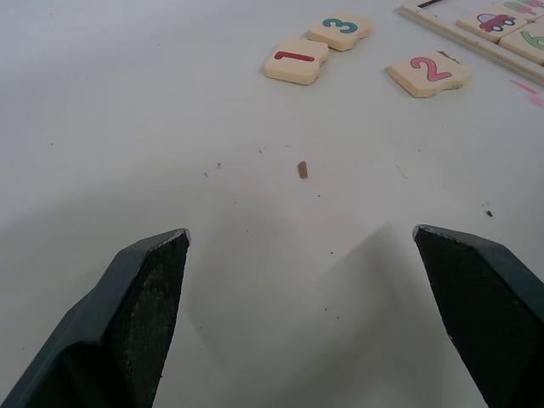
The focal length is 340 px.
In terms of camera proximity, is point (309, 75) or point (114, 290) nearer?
point (114, 290)

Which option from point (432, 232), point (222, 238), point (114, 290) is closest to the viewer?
point (114, 290)

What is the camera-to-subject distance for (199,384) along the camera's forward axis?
0.290 ft

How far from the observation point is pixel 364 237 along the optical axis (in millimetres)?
116

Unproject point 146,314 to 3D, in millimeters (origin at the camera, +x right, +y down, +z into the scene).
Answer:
(-26, 23, 69)

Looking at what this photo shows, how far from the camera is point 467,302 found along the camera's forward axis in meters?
0.08

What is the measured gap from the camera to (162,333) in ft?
0.26

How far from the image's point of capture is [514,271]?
6.6 centimetres

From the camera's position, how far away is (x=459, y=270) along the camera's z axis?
0.08m

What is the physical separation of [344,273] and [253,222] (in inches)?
1.40

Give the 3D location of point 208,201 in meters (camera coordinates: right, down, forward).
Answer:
(-0.024, -0.001, 0.124)

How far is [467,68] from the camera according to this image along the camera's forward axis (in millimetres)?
177

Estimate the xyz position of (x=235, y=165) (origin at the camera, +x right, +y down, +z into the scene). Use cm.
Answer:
(-1.5, -1.6, 13.5)

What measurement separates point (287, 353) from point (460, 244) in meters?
0.05

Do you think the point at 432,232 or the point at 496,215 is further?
the point at 496,215

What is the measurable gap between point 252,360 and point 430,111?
0.443 feet

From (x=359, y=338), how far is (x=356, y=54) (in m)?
0.15

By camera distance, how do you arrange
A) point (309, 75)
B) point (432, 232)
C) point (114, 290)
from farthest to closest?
point (309, 75) > point (432, 232) > point (114, 290)

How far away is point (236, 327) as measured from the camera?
3.85 inches

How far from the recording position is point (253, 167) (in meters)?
0.13

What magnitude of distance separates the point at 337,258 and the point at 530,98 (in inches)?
5.48

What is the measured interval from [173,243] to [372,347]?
63mm

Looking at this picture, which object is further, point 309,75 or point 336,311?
point 309,75
